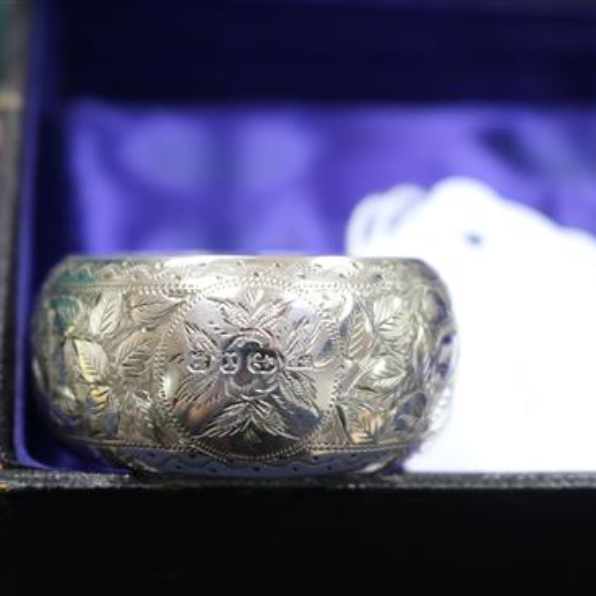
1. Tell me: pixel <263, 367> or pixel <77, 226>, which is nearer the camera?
pixel <263, 367>
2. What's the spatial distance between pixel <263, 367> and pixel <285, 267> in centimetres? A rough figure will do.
about 1 centimetre
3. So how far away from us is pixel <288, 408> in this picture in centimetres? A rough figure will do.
about 17 centimetres
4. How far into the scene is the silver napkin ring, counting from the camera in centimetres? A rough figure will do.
about 17 centimetres
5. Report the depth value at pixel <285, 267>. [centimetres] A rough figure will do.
about 18 centimetres
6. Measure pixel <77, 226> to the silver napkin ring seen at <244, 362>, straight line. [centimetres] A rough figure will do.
about 9 centimetres
